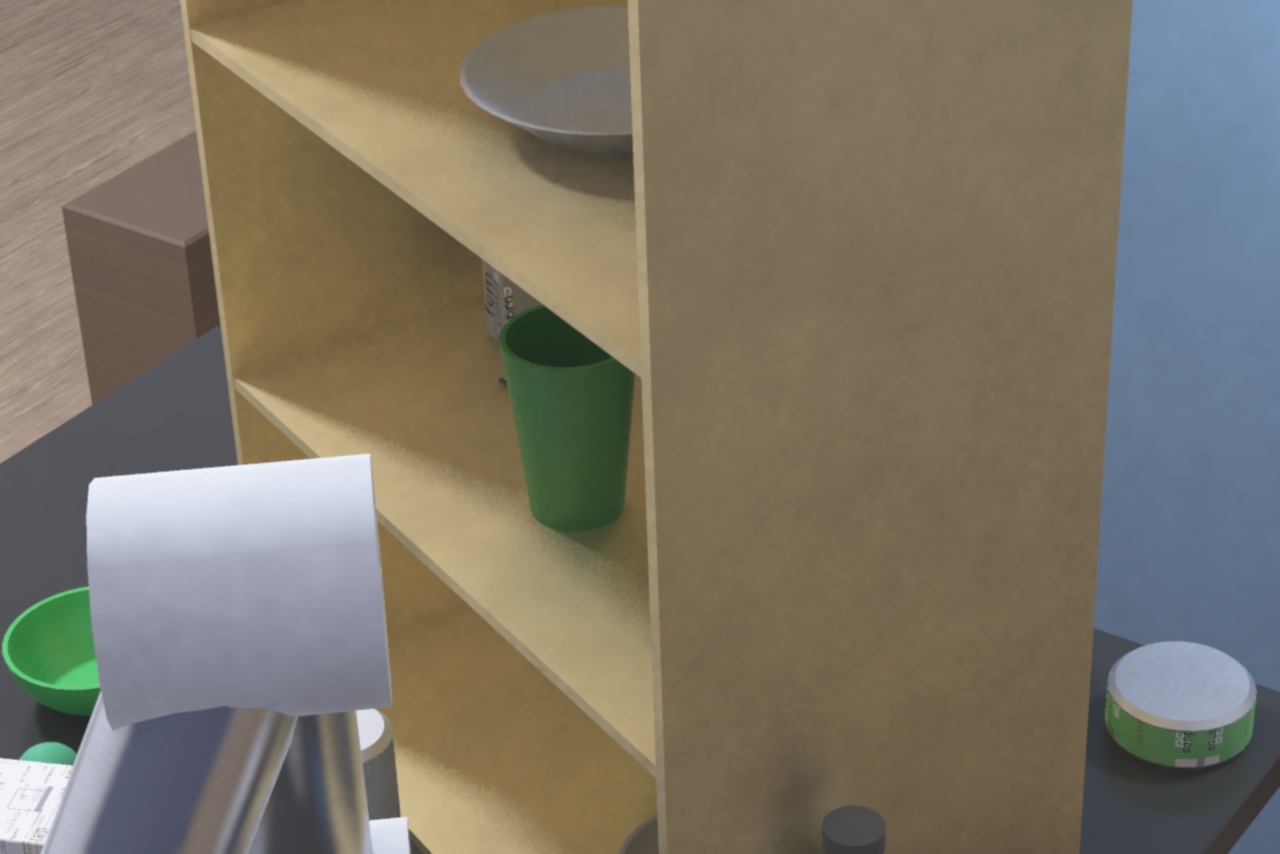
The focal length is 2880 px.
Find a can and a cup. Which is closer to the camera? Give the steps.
Can: at (1180, 705), depth ≈ 164.8 cm
Cup: at (568, 420), depth ≈ 144.1 cm
Compare the depths: 144.1 < 164.8
Answer: cup
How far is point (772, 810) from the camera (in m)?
1.366
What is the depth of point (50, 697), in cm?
169.5
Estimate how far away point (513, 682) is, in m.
1.734
